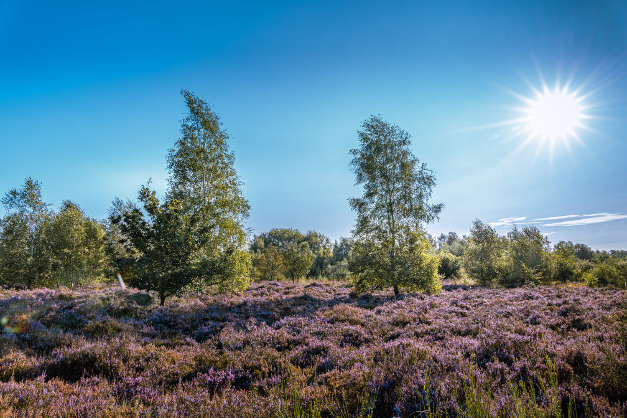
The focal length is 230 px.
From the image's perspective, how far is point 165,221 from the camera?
9688mm

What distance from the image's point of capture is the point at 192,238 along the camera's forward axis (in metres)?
9.93

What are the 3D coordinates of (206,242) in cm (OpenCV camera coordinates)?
(-489, 153, 1041)

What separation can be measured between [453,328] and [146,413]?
735cm

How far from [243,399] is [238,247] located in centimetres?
967

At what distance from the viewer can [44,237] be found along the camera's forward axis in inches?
846

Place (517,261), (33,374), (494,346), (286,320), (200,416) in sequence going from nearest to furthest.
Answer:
(200,416), (33,374), (494,346), (286,320), (517,261)

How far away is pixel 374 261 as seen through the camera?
42.7 ft

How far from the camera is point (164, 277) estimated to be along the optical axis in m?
9.25

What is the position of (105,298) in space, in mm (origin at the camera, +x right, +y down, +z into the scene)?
(-9027, 3875, 9883)

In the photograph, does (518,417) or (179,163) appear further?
(179,163)

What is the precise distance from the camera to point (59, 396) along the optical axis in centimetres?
304

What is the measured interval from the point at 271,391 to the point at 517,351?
188 inches

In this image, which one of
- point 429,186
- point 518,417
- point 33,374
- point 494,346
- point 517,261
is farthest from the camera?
point 517,261

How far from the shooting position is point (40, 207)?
72.5 ft

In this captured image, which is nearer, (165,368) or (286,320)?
(165,368)

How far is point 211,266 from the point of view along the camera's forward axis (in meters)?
10.1

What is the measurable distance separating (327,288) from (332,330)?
465 inches

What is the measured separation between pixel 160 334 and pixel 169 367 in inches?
107

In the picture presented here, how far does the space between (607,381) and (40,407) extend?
23.8 ft

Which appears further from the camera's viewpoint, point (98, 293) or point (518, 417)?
point (98, 293)

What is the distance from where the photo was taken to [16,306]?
841 cm

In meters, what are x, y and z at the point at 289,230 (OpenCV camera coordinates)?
(-6.67, 5.81, 62.19)
